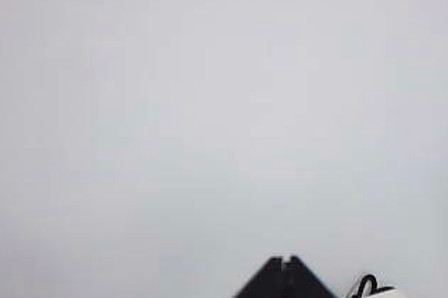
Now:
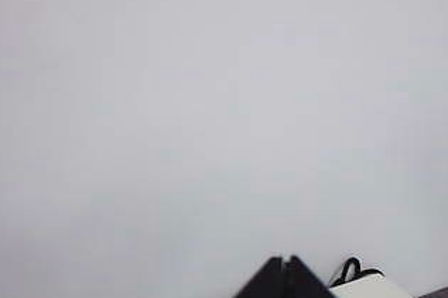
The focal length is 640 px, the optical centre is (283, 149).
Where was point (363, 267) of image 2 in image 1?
[380, 285]
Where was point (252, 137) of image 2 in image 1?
[273, 151]
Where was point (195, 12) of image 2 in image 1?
[222, 26]
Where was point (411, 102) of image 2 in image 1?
[431, 121]
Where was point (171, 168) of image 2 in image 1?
[193, 179]
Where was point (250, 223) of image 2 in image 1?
[269, 236]
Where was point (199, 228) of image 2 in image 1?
[219, 238]
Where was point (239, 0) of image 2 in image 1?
[265, 16]
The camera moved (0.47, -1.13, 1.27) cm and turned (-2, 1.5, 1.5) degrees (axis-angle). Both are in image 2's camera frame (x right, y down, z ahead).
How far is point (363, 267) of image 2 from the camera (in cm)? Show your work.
Match in image 1: (380, 285)
Lens distortion: small
Corrected for the turn = (380, 285) rotated by (2, -1.5, -1.5) degrees = (366, 259)
Disparity in y = 259 - 267 = -8 px, too small to triangulate
Depth by eye ≈ 100.2 cm
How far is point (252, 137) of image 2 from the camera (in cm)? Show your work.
Match in image 1: (273, 151)
Lens distortion: small
Corrected for the turn = (273, 151) rotated by (2, -1.5, -1.5) degrees = (256, 129)
Disparity in y = 129 - 137 = -8 px, too small to triangulate
Depth by eye ≈ 82.3 cm
